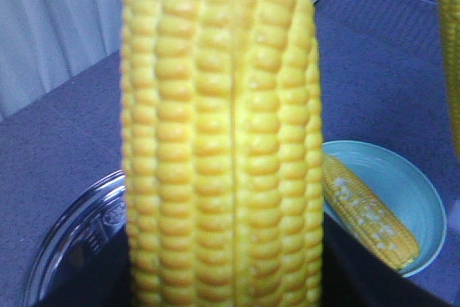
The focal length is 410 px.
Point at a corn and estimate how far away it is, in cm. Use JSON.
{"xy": [221, 113], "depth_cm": 8.0}
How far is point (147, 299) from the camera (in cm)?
8.7
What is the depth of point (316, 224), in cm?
9.1
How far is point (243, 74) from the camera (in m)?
0.08
